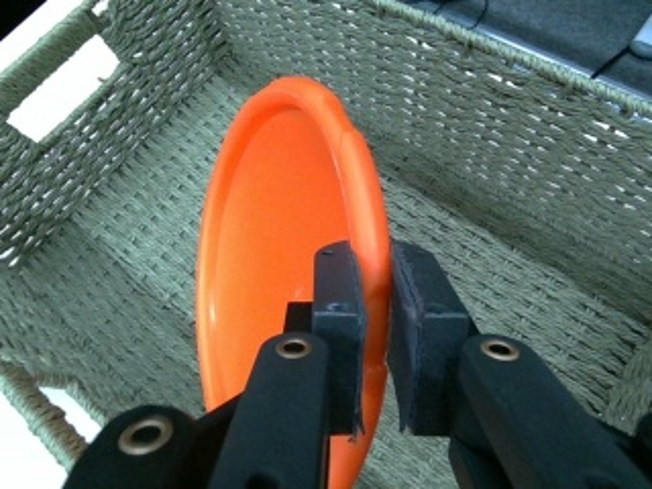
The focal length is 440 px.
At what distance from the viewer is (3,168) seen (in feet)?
0.919

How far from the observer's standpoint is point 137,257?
32.4 cm

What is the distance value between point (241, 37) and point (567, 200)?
264mm

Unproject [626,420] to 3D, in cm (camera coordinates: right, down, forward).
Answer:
(14.6, 8.6, 21.3)

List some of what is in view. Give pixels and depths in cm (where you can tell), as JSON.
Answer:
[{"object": "orange plate", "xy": [288, 276]}, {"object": "basket", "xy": [547, 174], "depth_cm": 25.4}]

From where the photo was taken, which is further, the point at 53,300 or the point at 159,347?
the point at 53,300

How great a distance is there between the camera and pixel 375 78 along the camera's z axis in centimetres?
28.2

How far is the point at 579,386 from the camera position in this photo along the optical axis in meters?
0.254

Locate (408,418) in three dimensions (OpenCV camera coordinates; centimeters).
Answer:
(1.5, 3.1, 7.9)

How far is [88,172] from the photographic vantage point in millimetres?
329

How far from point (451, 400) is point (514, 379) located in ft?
0.055

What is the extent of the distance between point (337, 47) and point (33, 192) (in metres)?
0.230

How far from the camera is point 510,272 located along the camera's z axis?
0.282 m

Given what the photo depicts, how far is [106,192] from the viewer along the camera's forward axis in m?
0.347

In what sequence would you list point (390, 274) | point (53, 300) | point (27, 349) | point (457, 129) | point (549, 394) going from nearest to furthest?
point (549, 394)
point (390, 274)
point (27, 349)
point (457, 129)
point (53, 300)

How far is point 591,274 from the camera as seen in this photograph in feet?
0.900

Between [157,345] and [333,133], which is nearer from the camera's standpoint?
[333,133]

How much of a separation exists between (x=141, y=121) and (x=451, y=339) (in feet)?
1.096
